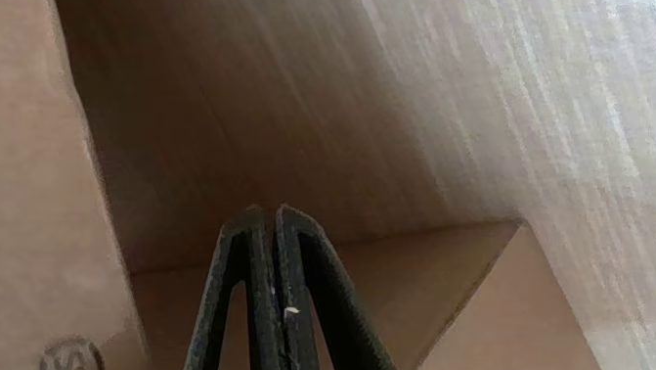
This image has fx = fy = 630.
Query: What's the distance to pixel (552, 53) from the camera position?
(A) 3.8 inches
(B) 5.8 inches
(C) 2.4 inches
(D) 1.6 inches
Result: B
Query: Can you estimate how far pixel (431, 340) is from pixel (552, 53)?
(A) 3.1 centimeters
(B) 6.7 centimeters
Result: B
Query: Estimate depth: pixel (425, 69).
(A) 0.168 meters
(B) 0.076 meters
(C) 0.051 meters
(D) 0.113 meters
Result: A
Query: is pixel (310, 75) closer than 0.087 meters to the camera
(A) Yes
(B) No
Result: B
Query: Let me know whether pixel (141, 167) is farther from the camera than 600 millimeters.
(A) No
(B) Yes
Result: A
